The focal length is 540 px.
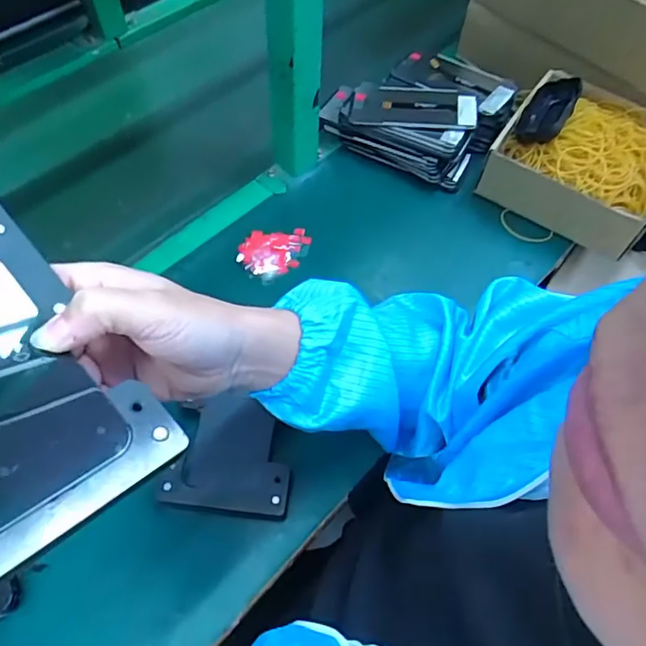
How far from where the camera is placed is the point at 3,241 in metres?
0.28

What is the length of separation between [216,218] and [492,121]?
373 millimetres

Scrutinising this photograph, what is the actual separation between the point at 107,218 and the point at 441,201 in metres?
0.41

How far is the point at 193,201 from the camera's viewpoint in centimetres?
69.5

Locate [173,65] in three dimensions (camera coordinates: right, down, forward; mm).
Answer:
(-255, -439, 919)

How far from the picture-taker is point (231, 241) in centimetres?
62.4

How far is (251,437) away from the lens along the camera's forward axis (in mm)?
491

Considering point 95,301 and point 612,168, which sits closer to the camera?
point 95,301

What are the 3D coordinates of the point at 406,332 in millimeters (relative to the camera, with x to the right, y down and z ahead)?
(64, 7, 410)

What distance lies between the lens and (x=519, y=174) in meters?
0.63

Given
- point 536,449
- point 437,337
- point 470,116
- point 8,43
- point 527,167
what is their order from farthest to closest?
point 8,43
point 470,116
point 527,167
point 437,337
point 536,449

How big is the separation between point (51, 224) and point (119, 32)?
37.8 centimetres

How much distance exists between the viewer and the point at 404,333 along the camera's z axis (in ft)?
1.33

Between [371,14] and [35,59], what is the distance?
1.784 ft

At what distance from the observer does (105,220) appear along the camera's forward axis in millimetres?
645

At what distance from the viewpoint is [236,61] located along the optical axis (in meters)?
0.97

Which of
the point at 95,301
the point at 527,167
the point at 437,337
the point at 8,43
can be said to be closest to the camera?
the point at 95,301

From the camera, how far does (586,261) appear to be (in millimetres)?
715

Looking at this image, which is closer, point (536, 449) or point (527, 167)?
point (536, 449)

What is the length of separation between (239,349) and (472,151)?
0.54 metres

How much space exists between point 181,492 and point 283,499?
8.9 cm

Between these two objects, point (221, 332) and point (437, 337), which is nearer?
point (221, 332)

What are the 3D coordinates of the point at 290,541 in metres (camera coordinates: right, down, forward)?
(-0.028, 0.191, 0.472)
